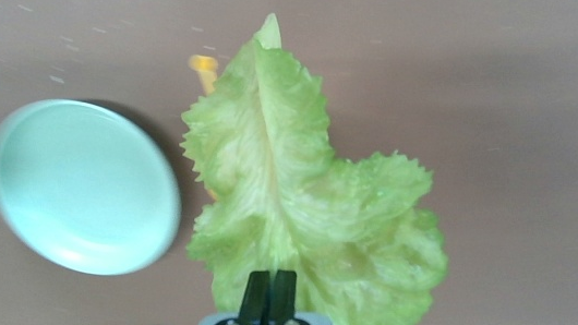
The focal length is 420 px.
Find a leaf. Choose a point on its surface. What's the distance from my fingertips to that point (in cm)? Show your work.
Where the fingertips would meet: pixel (274, 297), depth ~ 16.4 cm
Leaf: pixel (306, 208), depth ~ 17.1 cm
Forward = object depth - fingertip depth = 17.1 - 16.4 = 0.7 cm
Right of the fingertips ~ 1.3 cm
Down from the fingertips ~ -3.3 cm
Total distance = sqrt(forward**2 + right**2 + down**2) = sqrt(0.7**2 + 1.3**2 + (-3.3)**2) = 3.6 cm
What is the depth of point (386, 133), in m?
0.41
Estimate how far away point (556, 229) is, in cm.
42.5
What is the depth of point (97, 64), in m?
0.41
